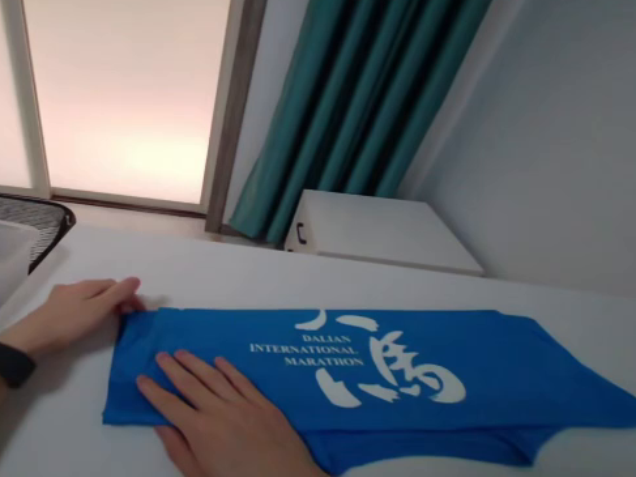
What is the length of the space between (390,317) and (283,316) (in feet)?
0.423

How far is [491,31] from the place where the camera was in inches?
49.73

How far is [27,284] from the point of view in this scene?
0.448m

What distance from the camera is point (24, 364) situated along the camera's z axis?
0.323 meters

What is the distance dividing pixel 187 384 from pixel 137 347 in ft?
0.234

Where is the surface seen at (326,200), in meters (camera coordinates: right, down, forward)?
(0.019, -0.166, 1.386)

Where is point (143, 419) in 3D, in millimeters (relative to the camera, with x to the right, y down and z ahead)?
(-147, 198, 359)

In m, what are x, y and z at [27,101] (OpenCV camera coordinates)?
(-1.119, -0.700, 1.281)

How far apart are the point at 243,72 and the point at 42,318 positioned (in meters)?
1.192

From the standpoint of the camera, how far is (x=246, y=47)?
116.2 cm

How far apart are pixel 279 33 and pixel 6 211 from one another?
98.5 cm

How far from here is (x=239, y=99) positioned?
1288 millimetres

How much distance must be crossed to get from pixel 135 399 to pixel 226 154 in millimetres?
1279

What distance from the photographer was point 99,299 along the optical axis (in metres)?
0.379

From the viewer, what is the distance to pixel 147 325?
0.433 meters

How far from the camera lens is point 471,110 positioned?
1.441 m

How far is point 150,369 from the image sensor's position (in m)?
0.396
